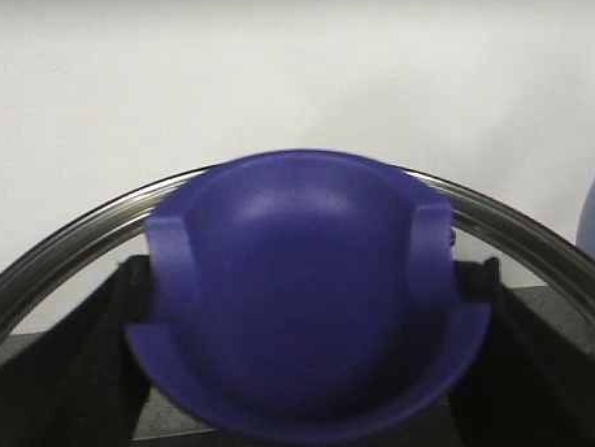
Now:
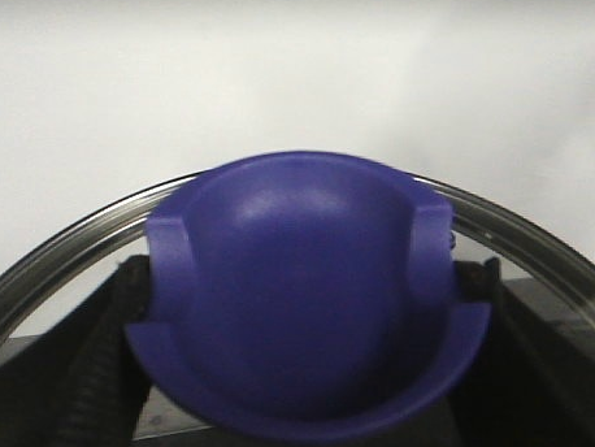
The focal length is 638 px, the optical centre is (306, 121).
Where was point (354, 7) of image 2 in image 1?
[427, 0]
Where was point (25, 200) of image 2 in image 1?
[110, 191]
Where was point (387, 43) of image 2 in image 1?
[461, 36]
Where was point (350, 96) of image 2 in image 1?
[422, 90]
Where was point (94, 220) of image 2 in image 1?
moved
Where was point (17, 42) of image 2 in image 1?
[105, 40]
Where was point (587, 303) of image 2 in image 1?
moved
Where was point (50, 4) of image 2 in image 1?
[135, 3]
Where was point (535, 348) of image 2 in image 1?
on the gripper
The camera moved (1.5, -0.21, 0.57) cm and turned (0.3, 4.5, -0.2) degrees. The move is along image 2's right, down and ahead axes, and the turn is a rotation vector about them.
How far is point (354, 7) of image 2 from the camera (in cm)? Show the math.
Match in image 1: (427, 0)
Lens distortion: small
Without the rotation = (427, 0) rotated by (-0.3, -4.5, 0.2) degrees = (376, 5)
Shift in x = 376 - 354 = 22 px
Pixels from centre = 376 - 306 = 70 px
Depth = (focal length · move right - pixels from centre · move ahead) / shift = (638 · 1.5 - 70 · 0.57) / 22 = (957 - 39.9) / 22 = 917.1 / 22 = 41.7 cm
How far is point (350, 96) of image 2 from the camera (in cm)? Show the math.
Match in image 1: (422, 90)
Lens distortion: small
Without the rotation = (422, 90) rotated by (-0.3, -4.5, 0.2) degrees = (371, 94)
Shift in x = 371 - 350 = 21 px
Pixels from centre = 371 - 306 = 65 px
Depth = (focal length · move right - pixels from centre · move ahead) / shift = (638 · 1.5 - 65 · 0.57) / 21 = (957 - 37.05) / 21 = 919.95 / 21 = 43.8 cm
